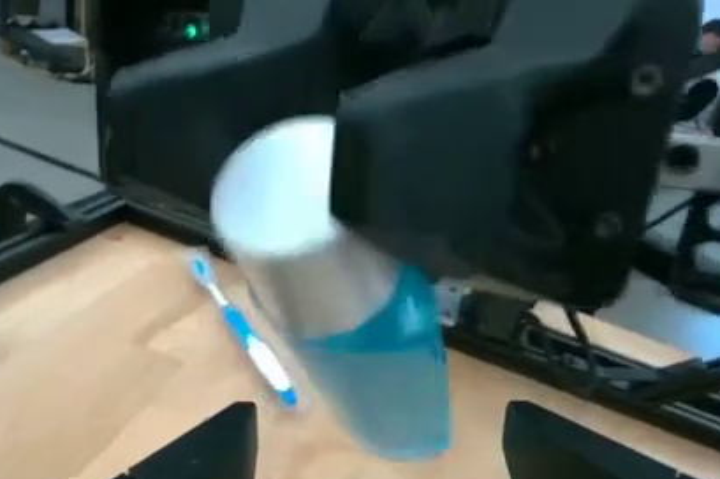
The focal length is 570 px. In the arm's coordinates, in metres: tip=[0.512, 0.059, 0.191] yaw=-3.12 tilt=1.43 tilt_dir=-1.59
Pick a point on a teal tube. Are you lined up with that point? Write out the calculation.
Teal tube: pixel (365, 333)
Spot straight below the gripper: (379, 420)
Offset right in the image ≈ -0.011 m
Offset up in the image ≈ -0.015 m, after correcting for the viewing angle (in raw pixels, the point is above the landing spot)
Image right, in the arm's axes = (cos(yaw), sin(yaw)) = (cos(-3.12), sin(-3.12)) = (-1.000, -0.022)
Image up, in the arm's axes = (-sin(yaw), cos(yaw)) = (0.022, -1.000)
Move = offset right × image right + offset up × image up = -0.011 × (-1.000, -0.022) + (-0.015) × (0.022, -1.000) = (0.011, 0.015) m
New position = tip + move = (0.512, 0.059) + (0.011, 0.015) = (0.523, 0.074) m
Distance to move = √(0.011² + 0.015²) = 0.019 m
Lined up (within 0.02 m)? 0.019 < 0.02, so yes
